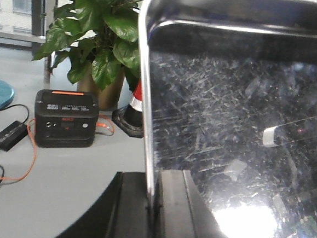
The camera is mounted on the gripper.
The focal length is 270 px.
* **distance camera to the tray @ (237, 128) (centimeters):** 18.2
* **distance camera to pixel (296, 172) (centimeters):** 20.0
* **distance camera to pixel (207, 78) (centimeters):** 18.6
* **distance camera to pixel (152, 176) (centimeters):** 10.2
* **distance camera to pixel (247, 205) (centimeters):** 17.6
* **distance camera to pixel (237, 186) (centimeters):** 17.3
